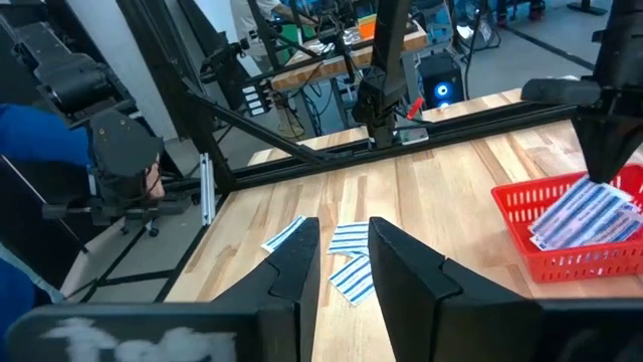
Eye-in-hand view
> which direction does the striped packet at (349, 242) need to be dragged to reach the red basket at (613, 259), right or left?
Right
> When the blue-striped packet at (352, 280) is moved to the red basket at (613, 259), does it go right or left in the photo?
Right
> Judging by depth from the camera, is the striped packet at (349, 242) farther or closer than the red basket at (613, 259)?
Farther
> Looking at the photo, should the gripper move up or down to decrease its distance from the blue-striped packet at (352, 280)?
Down
